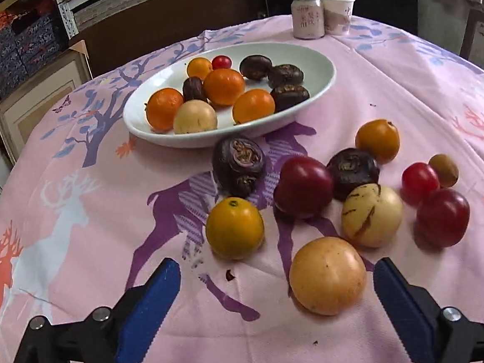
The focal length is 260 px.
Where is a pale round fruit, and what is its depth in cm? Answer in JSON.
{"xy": [327, 272], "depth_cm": 12.4}
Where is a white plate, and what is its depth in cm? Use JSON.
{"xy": [318, 70], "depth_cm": 29.1}
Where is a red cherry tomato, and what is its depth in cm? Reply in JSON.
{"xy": [420, 179], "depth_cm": 16.7}
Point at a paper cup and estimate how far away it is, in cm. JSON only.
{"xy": [337, 6], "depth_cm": 40.6}
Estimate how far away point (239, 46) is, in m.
0.362
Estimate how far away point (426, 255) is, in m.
0.148
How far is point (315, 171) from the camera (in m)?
0.161
